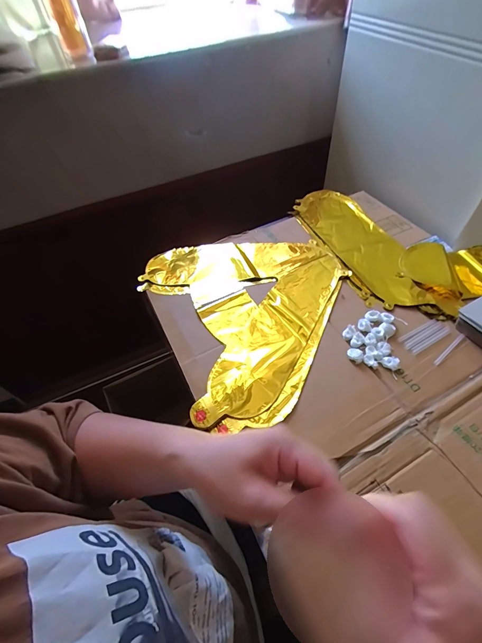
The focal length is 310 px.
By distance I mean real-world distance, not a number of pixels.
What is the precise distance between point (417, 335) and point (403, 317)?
39 mm

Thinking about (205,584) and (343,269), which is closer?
(205,584)

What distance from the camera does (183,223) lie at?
105.4 centimetres

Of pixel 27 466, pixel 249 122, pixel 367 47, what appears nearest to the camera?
pixel 27 466

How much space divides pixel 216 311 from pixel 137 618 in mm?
400

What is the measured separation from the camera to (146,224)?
3.254ft

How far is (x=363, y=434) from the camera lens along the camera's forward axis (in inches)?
15.98

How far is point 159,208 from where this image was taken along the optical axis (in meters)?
0.965

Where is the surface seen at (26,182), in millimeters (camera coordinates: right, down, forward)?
(-648, -420, 927)

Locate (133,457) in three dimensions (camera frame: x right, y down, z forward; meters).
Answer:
(-0.095, 0.120, 0.271)

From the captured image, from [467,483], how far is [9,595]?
44.3cm

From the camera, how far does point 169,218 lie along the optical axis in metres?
1.011

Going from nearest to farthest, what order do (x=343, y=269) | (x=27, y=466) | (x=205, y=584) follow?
(x=27, y=466) → (x=205, y=584) → (x=343, y=269)

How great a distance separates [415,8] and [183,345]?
2065 millimetres

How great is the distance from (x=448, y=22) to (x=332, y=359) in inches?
82.63

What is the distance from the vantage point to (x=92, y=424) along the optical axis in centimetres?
31.8

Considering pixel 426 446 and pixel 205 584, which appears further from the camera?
pixel 426 446

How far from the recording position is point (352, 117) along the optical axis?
0.877 m

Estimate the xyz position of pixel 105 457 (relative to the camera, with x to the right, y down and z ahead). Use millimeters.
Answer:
(-128, 129, 290)

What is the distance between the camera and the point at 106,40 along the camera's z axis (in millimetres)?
810

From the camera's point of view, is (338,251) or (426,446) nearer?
(426,446)

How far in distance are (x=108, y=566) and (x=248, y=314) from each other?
380 mm

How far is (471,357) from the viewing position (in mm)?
470
